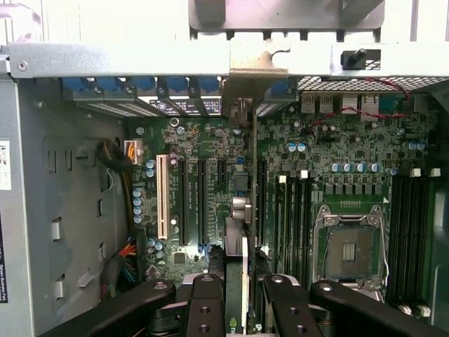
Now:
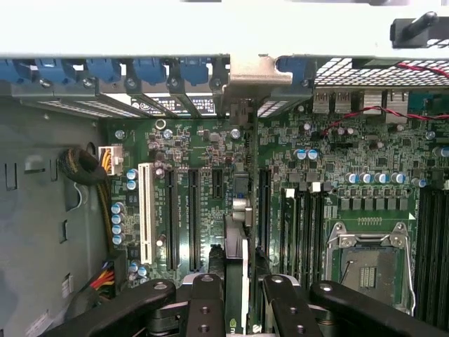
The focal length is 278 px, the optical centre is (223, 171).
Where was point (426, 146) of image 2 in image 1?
[397, 140]
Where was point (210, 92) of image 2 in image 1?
[217, 95]
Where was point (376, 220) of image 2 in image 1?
[355, 203]
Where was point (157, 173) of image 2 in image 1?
[172, 162]
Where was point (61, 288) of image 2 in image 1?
[97, 253]
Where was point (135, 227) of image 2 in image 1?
[152, 209]
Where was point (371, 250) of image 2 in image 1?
[351, 229]
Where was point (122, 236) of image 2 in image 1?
[141, 217]
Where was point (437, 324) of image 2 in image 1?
[406, 290]
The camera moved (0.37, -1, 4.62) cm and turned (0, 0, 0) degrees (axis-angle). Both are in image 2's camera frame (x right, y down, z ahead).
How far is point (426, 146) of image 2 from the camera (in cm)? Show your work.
In image 1: (397, 140)
Lens distortion: small
Without the rotation = (397, 140) rotated by (0, 0, 0) degrees = (397, 140)
Disparity in x = 397 - 426 = -29 px
Pixels from centre = 397 - 223 = 174 px
Depth = (focal length × move right - pixels from centre × move ahead) / disparity = (278 × 0.37 - 174 × 4.62) / (-29) = (102.86 - 803.88) / (-29) = -701.02 / (-29) = 24.2 cm
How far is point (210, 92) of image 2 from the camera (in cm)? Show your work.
In image 1: (217, 95)
Lens distortion: small
Without the rotation = (217, 95) rotated by (0, 0, 0) degrees = (217, 95)
Disparity in x = 217 - 210 = 7 px, too small to triangulate
Estimated depth ≈ 13.5 cm
